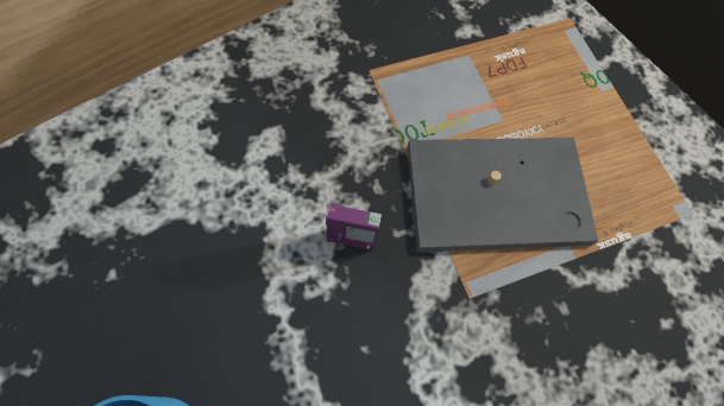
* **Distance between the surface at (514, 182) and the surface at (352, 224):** 190 millimetres
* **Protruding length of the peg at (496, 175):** 14 millimetres
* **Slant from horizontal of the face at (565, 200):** 0 degrees
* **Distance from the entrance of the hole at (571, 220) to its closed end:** 3 millimetres
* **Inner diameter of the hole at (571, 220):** 21 millimetres
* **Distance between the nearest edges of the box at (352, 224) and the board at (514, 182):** 41 millimetres
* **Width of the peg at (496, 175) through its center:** 11 millimetres
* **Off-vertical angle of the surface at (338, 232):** 0 degrees
